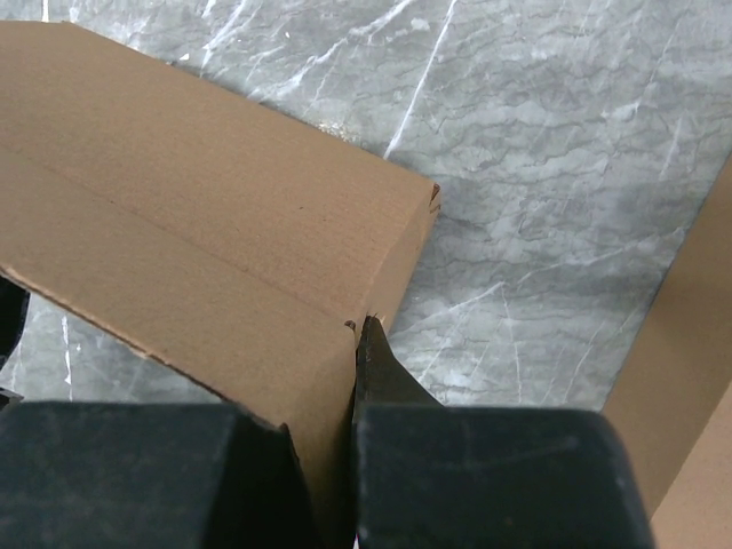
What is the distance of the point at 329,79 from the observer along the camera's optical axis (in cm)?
22.6

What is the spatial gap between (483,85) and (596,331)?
138mm

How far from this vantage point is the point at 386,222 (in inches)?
5.94

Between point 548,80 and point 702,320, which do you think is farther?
point 548,80

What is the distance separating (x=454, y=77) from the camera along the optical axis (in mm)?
218

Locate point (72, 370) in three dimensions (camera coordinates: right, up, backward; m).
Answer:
(-0.190, -0.062, -0.281)

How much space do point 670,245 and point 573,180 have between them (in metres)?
0.058

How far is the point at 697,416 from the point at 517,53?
17.7 centimetres

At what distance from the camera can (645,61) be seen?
0.206 m

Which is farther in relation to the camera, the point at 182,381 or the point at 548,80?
the point at 182,381

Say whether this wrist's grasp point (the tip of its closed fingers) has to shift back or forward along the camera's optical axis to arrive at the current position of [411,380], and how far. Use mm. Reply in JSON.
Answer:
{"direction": "back", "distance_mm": 57}

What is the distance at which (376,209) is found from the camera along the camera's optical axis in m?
0.155

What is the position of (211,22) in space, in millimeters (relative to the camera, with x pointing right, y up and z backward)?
(-83, 127, -227)

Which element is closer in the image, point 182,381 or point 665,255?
point 665,255

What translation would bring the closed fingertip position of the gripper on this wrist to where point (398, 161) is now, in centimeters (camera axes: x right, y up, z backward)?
(1.8, 7.4, -8.0)

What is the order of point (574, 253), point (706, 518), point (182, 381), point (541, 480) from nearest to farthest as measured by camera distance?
1. point (541, 480)
2. point (706, 518)
3. point (574, 253)
4. point (182, 381)

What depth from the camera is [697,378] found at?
0.185m

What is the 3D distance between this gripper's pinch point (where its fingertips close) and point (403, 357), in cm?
10.7

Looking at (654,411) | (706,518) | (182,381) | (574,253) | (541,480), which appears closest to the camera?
(541,480)

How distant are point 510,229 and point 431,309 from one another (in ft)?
0.192

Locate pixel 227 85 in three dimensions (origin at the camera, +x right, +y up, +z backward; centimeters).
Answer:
(-7.6, 9.7, -23.2)

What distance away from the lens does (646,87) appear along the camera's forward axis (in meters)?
0.208

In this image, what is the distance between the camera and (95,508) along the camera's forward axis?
1.17 inches

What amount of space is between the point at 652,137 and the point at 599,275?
2.74 inches

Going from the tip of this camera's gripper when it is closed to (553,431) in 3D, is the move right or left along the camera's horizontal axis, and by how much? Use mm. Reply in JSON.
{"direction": "right", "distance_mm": 18}

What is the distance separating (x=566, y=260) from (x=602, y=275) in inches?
0.77

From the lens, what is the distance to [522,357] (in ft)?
0.793
